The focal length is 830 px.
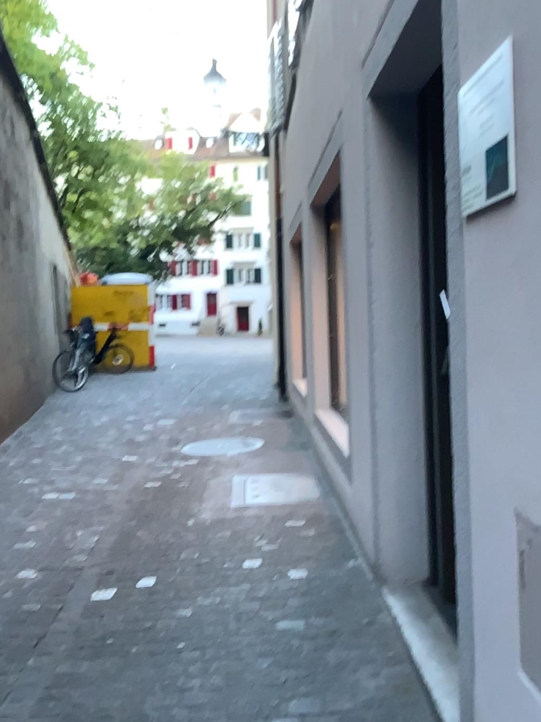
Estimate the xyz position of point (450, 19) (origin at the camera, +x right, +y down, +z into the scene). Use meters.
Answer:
(0.42, -0.80, 1.90)

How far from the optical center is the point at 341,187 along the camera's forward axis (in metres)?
4.05

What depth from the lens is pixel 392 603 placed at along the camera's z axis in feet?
11.4

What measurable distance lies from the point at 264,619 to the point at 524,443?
7.04 ft

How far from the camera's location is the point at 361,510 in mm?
4031

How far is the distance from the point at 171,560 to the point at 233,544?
1.20 ft

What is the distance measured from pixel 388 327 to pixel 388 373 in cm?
20

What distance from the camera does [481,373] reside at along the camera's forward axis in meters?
1.80

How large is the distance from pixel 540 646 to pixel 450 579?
1487 mm

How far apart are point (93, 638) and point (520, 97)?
8.83 ft

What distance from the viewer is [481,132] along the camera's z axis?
1720mm

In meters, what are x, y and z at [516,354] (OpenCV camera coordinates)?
(0.46, -0.01, 1.55)

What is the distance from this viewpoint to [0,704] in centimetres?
285

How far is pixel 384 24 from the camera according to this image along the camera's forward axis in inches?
100

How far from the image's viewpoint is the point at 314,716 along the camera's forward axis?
2623mm

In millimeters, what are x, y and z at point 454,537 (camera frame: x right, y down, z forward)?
(447, 426, 2041)

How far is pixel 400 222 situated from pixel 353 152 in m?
0.51

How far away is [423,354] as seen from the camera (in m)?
3.40
